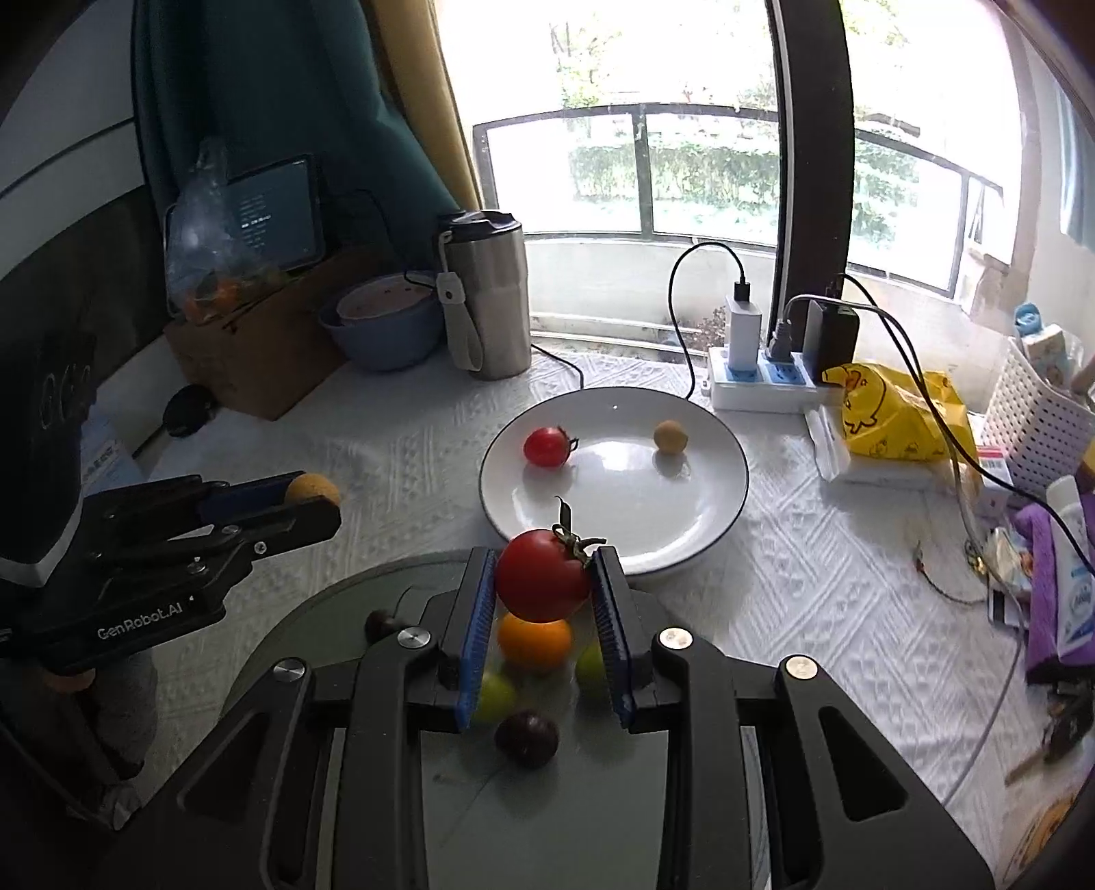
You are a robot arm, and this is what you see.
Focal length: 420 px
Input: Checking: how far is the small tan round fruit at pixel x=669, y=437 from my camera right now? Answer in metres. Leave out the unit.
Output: 0.295
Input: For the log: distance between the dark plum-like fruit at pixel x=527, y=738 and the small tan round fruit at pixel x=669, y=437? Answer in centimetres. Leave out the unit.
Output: 21.9
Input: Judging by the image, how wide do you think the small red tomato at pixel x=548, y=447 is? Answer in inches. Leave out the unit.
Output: 1.3
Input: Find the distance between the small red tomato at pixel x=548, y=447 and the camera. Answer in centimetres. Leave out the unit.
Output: 29.7
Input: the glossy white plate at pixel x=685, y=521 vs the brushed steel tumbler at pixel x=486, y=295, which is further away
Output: brushed steel tumbler
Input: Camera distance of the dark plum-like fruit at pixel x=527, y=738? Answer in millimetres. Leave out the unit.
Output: 153
